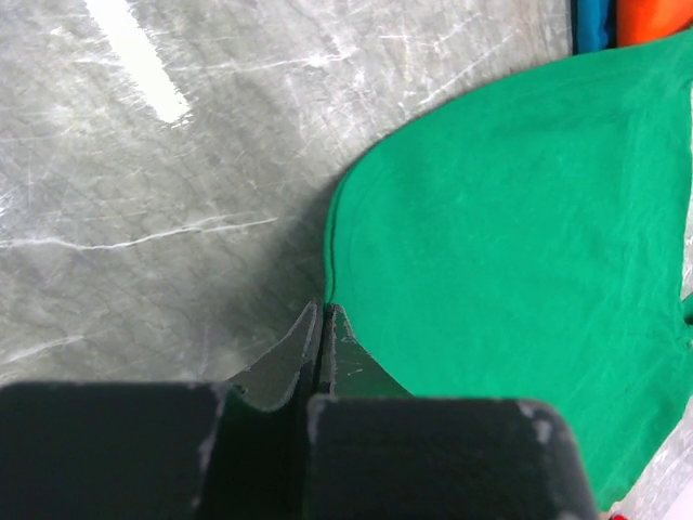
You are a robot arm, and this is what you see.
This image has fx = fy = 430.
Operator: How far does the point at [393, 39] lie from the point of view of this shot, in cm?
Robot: 21.6 cm
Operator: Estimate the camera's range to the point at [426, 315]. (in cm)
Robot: 28.7 cm
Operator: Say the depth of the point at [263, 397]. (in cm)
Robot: 7.1 cm
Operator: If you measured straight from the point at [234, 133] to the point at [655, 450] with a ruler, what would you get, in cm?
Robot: 67.9 cm
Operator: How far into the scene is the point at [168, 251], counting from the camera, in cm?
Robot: 18.7 cm
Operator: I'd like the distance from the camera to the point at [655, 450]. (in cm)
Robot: 56.7 cm
